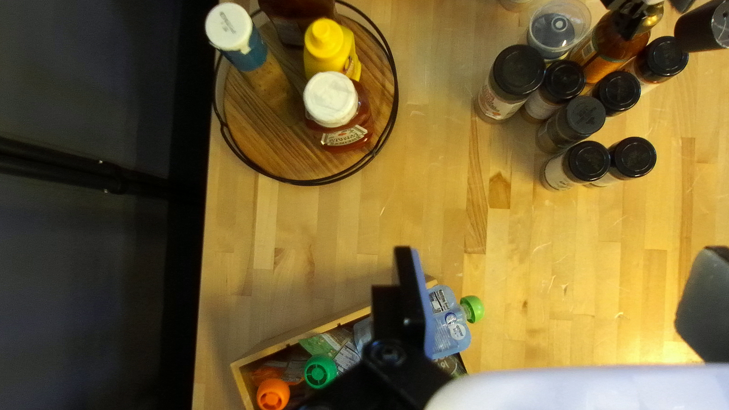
Does the gap between the lens and the point at column 525, row 317 exceed 32 centimeters?
Answer:
Yes
closer one? the point at column 519, row 409 / the point at column 107, row 310
Answer:
point at column 519, row 409
What's the camera's distance to the point at column 118, row 118? Give it in cm. Roughly is fine.
Answer:
73
